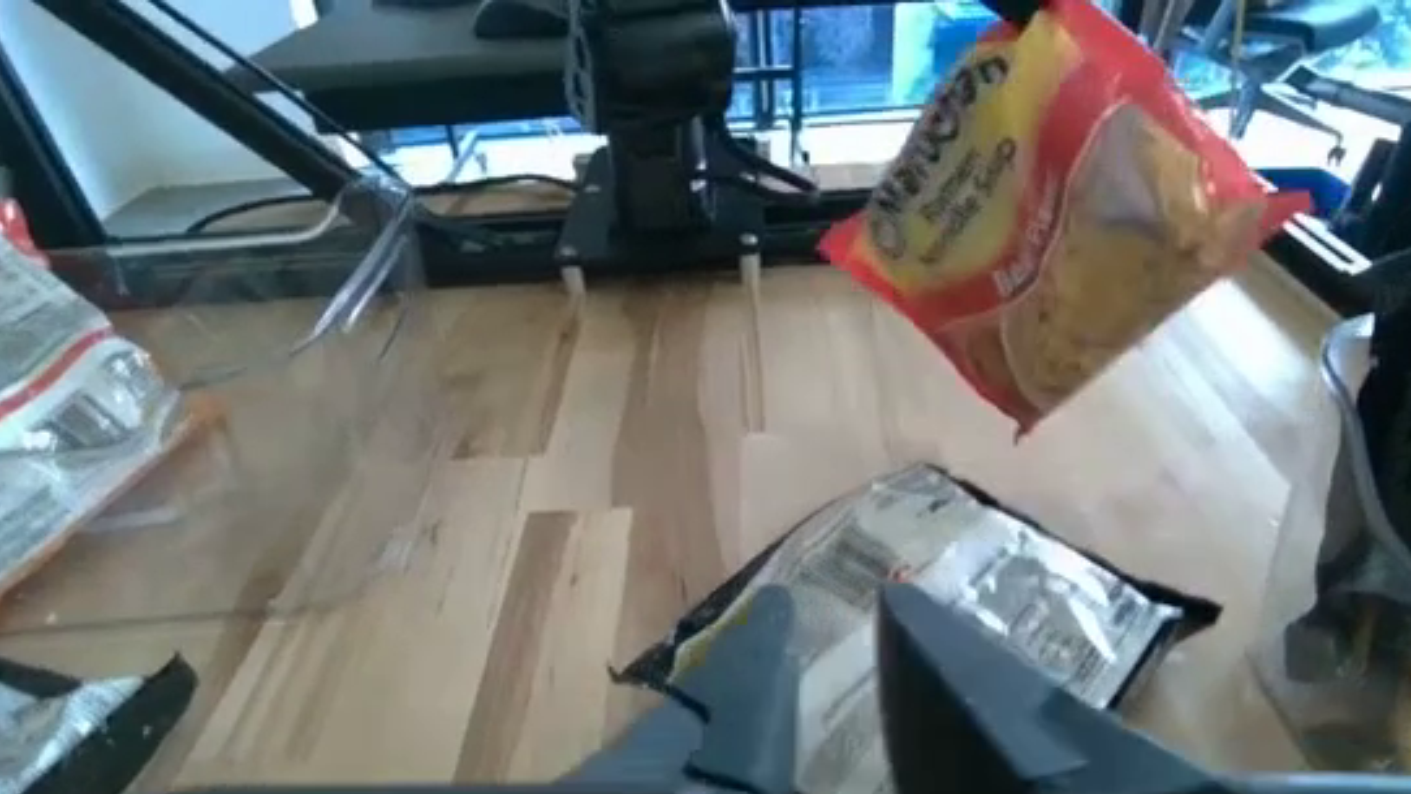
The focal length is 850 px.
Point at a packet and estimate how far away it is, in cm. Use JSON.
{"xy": [1068, 206], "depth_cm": 25.1}
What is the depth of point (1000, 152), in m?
0.26
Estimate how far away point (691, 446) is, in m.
0.38
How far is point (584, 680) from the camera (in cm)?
28.0
